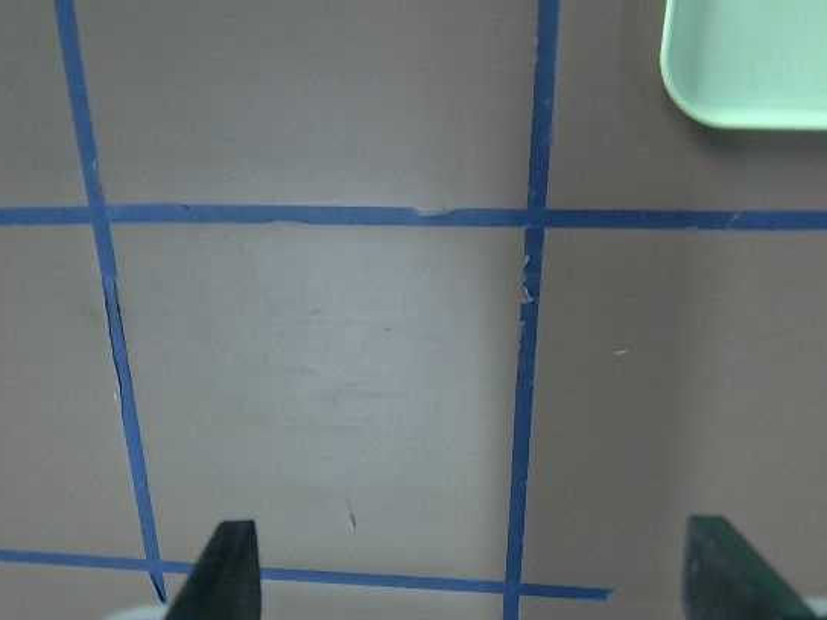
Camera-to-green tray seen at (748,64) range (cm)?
33.3 centimetres
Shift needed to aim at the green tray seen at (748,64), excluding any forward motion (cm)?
13.9 centimetres right, 13.9 centimetres up
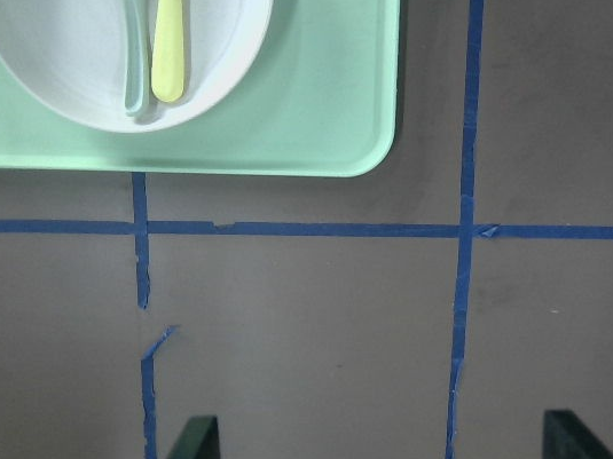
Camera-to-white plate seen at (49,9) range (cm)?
36.5 centimetres
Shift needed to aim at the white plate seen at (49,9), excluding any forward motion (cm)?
21.3 centimetres left, 19.1 centimetres up
